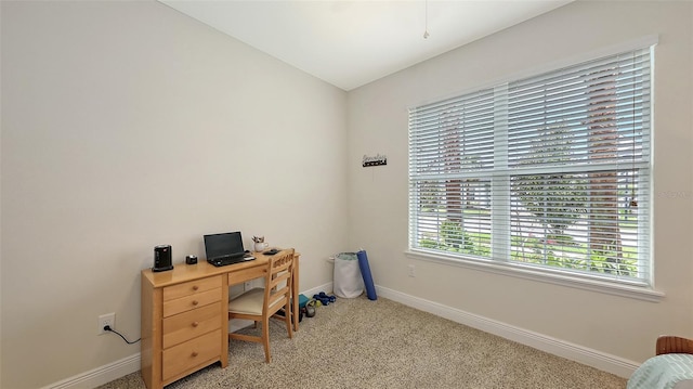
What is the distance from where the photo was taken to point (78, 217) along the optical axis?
1.63 m

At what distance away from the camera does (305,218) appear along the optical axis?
3.05 m

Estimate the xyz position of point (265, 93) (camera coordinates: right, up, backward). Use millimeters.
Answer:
(-849, 1059, -2648)

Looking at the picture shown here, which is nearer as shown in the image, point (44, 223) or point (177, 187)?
point (44, 223)

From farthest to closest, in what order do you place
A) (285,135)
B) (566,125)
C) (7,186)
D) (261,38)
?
(285,135), (261,38), (566,125), (7,186)

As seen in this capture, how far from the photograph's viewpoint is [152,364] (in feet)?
5.12

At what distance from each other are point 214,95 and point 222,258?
144cm

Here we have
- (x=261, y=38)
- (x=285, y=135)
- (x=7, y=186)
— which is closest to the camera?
(x=7, y=186)

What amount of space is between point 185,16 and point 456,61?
8.18ft

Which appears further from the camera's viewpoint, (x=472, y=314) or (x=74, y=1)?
(x=472, y=314)

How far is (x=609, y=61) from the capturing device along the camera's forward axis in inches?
71.8

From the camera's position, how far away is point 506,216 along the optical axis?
229 centimetres

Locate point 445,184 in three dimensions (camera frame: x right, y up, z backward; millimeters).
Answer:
(1063, 105, -2701)

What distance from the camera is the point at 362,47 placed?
253 cm

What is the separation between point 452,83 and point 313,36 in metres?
1.45

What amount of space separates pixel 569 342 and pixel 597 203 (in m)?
1.09

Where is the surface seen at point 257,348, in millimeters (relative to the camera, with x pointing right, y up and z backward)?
(-747, -1286, -2105)

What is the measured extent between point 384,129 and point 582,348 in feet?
8.73

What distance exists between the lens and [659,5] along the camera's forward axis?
163cm

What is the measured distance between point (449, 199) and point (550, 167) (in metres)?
0.89

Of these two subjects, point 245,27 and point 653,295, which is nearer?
point 653,295

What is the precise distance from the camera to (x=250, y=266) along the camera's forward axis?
6.63 ft

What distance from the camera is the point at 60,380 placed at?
5.12ft
